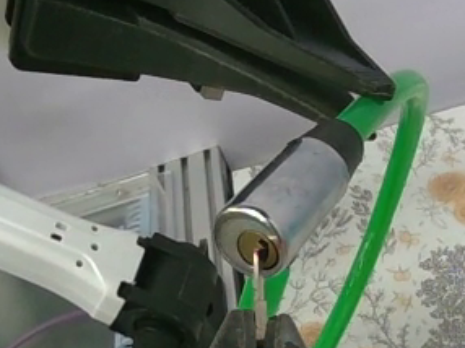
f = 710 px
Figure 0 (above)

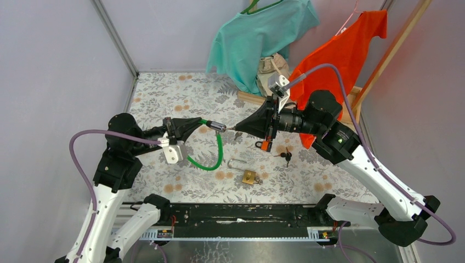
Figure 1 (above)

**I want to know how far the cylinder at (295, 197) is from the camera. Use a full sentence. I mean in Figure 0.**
The depth of the cylinder at (295, 197) is 17.9 cm.

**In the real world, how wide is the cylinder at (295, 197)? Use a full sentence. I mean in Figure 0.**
Edge to edge, the cylinder at (295, 197) spans 2.1 cm.

